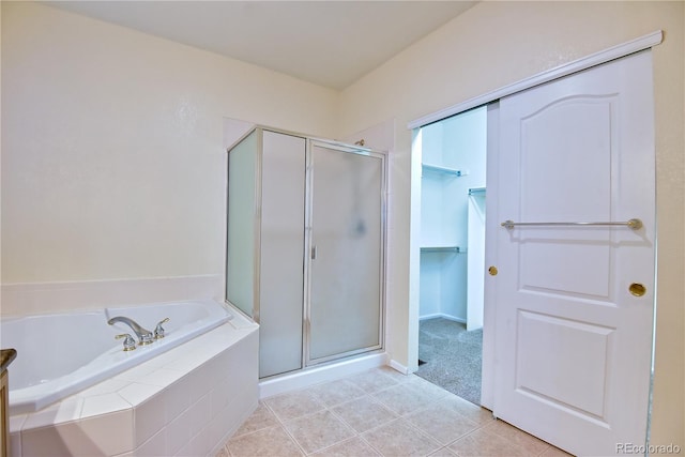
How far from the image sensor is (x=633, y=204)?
54.7 inches

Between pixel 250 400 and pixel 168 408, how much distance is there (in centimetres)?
75

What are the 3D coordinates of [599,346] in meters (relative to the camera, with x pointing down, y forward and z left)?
(0.57, 1.49, -1.24)

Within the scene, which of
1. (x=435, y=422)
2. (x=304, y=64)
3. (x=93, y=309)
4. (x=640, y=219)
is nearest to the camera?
(x=640, y=219)

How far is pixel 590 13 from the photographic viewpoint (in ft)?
4.97

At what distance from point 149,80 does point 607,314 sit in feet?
11.0

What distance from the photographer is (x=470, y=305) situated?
354cm

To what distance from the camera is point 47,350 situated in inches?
74.5

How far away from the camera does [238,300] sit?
2.43 m

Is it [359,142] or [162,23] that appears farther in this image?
[359,142]

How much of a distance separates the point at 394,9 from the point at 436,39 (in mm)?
411

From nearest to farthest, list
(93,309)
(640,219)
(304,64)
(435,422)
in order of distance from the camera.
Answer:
(640,219), (435,422), (93,309), (304,64)

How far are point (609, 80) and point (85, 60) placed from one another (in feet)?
10.7

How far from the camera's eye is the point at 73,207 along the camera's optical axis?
7.18 ft

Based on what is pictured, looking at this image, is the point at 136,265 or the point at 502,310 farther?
the point at 136,265

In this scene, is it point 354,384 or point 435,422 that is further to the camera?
point 354,384

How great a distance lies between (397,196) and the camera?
262cm

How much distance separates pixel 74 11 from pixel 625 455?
4147mm

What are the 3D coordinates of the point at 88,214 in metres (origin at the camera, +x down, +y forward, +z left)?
(-0.10, 2.23, 1.84)

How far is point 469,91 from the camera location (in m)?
2.06

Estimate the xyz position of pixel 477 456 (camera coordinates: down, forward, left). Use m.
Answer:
(1.15, 1.55, -0.68)

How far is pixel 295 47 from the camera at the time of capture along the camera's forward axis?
258 cm

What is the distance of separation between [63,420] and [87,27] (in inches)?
102
